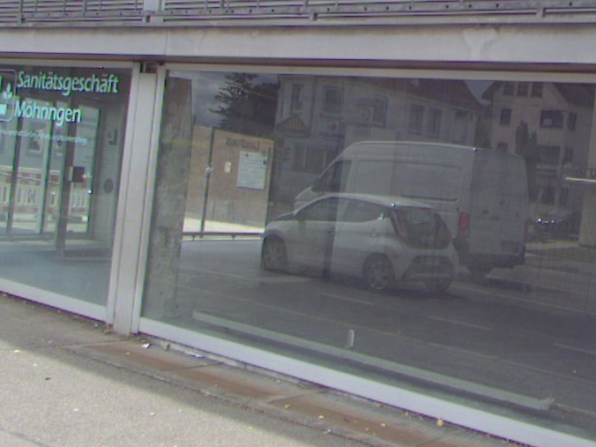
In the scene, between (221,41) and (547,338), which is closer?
(221,41)

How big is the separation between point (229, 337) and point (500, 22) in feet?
11.5

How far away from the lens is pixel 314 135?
12.8 m

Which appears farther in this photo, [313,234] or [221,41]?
[313,234]

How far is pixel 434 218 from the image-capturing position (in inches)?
470

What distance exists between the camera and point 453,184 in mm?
11784

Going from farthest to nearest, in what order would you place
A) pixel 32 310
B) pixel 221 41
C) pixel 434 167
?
pixel 434 167 → pixel 32 310 → pixel 221 41

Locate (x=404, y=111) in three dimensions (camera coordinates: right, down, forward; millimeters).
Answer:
(1497, -1515, 12158)

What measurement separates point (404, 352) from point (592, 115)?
5.13 meters

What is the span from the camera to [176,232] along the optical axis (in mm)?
8191

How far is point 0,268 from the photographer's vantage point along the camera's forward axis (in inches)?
392

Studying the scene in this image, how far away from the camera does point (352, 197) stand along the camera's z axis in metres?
19.3

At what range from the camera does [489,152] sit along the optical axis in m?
11.6

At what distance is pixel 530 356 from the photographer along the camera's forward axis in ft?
25.5

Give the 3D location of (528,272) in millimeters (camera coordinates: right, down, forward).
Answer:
(3069, 636, 11295)

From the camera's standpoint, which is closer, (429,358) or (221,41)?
(221,41)

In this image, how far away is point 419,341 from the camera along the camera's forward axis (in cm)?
822

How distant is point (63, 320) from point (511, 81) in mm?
5045

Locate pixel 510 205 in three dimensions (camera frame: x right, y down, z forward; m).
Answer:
(2.84, -0.23, 11.41)

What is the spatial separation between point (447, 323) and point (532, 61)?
4854 mm

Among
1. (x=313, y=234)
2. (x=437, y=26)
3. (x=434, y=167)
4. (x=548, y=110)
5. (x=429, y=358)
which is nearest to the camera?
(x=437, y=26)

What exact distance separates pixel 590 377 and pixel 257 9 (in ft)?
13.0

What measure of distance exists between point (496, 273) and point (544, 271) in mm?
654
